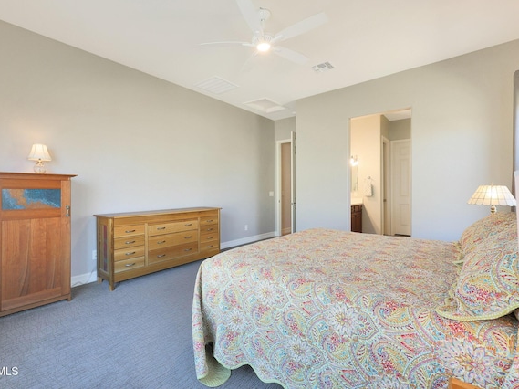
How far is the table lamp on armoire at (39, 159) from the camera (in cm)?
268.0
